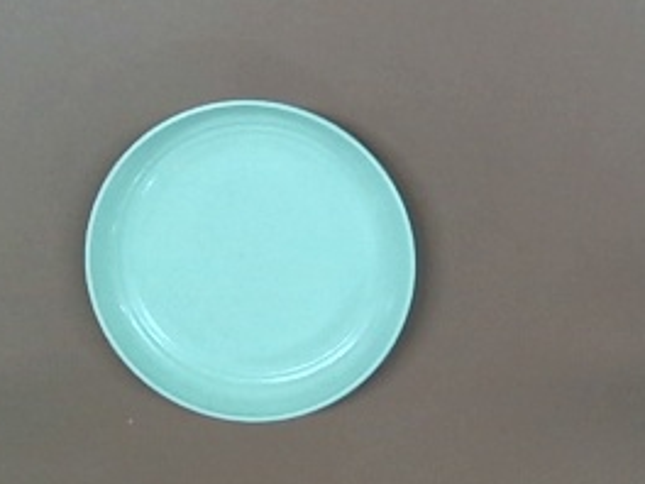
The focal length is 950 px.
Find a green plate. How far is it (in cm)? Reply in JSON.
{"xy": [252, 260], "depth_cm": 59.0}
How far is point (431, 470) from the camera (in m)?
0.621
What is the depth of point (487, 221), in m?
0.590
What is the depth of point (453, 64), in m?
0.572
